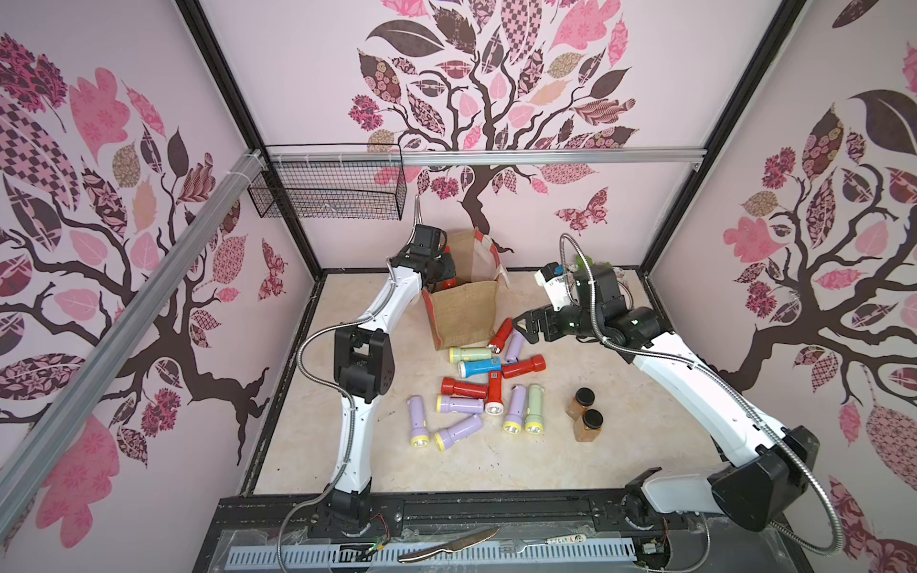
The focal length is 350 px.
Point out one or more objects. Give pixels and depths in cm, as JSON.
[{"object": "purple flashlight bottom diagonal", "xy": [442, 439], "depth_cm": 82.3}, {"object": "red flashlight centre horizontal", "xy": [450, 386], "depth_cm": 91.4}, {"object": "green flashlight near bag", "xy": [456, 355], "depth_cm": 97.3}, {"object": "red flashlight right of blue", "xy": [537, 363], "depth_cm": 95.5}, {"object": "green flashlight right upright", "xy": [534, 425], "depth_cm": 85.3}, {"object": "red flashlight by bag", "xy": [496, 343], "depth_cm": 100.9}]
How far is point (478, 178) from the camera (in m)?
1.02
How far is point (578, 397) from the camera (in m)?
0.83
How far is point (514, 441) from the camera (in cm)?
85.6
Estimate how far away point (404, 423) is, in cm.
88.8
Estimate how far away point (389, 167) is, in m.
0.94
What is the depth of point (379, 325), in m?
0.60
